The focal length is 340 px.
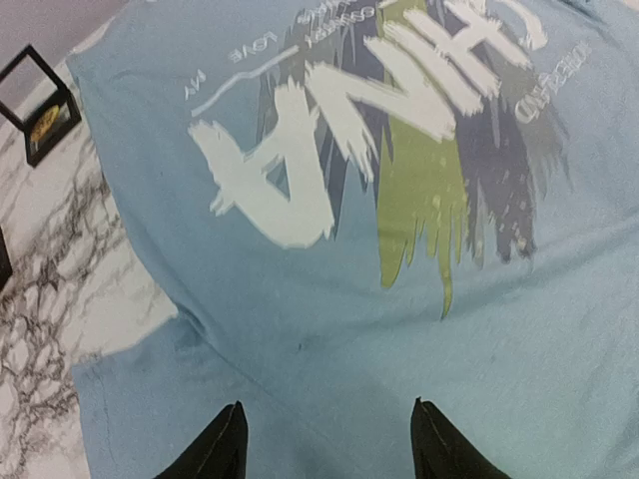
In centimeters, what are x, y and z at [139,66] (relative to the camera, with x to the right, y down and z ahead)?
(-17.4, -16.8, 25.1)

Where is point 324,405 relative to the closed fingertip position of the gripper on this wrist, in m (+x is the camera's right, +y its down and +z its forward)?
(-0.001, 0.017, 0.044)

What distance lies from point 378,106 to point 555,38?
192mm

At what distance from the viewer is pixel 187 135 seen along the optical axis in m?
0.205

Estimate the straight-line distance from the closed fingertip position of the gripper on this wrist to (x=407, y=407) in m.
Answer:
0.054

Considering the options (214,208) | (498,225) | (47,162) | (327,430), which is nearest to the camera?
(327,430)

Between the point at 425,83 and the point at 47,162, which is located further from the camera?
the point at 47,162

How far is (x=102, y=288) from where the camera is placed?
0.576 ft

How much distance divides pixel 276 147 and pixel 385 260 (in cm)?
9.3

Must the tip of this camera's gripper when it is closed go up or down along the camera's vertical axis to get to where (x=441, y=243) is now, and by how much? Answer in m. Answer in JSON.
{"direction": "up", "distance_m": 0.054}

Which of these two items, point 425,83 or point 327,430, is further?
point 425,83

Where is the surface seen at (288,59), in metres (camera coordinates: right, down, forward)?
(-0.028, -0.138, 0.222)

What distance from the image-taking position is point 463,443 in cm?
6.5

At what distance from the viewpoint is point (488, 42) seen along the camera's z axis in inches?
8.20

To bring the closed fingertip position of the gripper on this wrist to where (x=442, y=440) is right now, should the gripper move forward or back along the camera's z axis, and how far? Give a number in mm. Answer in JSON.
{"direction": "back", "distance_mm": 25}

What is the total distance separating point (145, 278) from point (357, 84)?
0.585ft

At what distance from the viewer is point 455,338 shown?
5.48 inches

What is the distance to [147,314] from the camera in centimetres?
16.6

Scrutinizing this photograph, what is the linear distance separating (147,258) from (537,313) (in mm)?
209

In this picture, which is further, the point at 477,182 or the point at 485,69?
the point at 485,69

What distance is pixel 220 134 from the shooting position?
0.659 feet

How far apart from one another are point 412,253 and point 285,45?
0.191 metres

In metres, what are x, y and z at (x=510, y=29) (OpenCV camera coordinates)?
(0.155, -0.182, 0.213)

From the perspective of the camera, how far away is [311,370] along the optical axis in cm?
14.3

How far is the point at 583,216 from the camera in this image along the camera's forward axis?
150mm

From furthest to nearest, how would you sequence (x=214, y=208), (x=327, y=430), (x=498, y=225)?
(x=214, y=208) → (x=498, y=225) → (x=327, y=430)

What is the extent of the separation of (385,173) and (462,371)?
10.7cm
